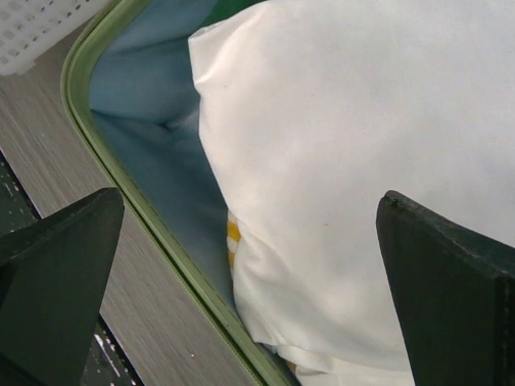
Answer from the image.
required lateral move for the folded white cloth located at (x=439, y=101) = right
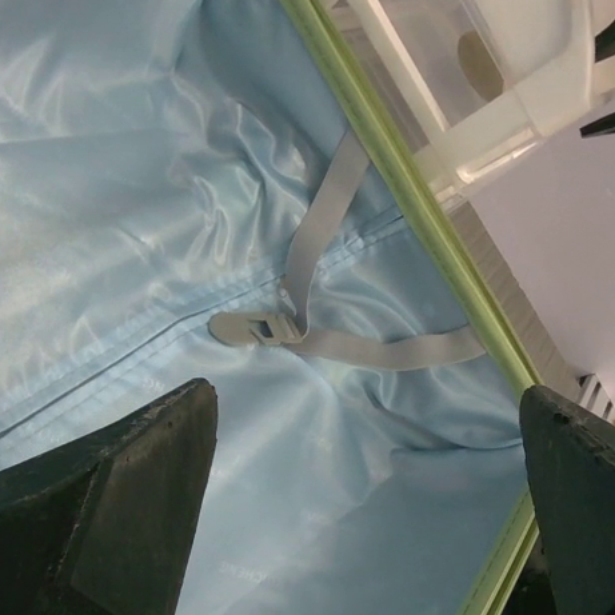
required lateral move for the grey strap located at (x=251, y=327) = left
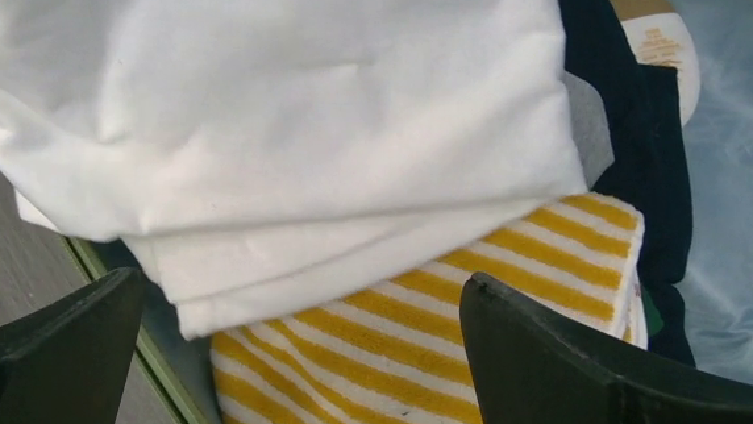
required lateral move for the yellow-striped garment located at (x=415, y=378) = right
